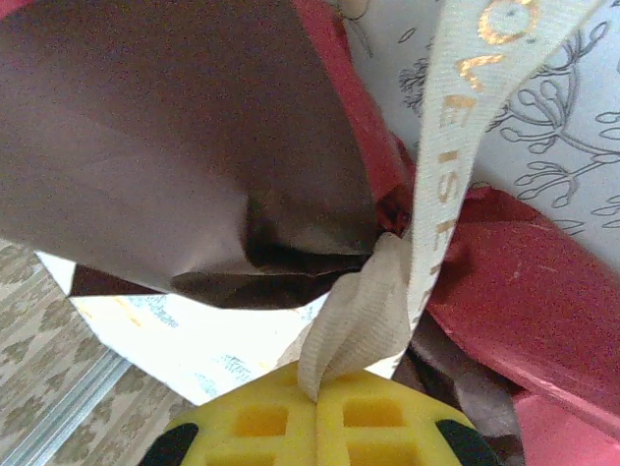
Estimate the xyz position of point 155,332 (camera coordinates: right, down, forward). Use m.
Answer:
(-0.189, 0.122, 0.468)

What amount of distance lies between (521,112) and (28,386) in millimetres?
761

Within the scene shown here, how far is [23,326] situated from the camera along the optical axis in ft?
1.76

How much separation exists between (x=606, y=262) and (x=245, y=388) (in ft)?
0.39

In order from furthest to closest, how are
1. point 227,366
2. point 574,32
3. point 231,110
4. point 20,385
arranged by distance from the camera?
point 20,385, point 227,366, point 574,32, point 231,110

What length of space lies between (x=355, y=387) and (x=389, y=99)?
8.6cm

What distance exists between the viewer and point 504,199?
0.365 feet

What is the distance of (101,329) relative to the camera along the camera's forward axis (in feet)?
2.09

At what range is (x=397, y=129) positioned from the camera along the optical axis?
0.12 metres

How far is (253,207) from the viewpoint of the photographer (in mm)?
71

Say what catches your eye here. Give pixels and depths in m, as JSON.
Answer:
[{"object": "cream ribbon", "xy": [446, 163], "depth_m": 0.076}, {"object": "paper", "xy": [170, 134], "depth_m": 0.062}]

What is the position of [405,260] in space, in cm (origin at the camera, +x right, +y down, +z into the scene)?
(2.1, 0.6, 8.6)

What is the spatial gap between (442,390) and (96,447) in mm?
801

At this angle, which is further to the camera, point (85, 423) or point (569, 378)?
point (85, 423)

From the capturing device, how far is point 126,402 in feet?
2.43

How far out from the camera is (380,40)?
0.11m

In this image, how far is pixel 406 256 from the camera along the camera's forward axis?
86mm

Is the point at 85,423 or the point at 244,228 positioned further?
the point at 85,423
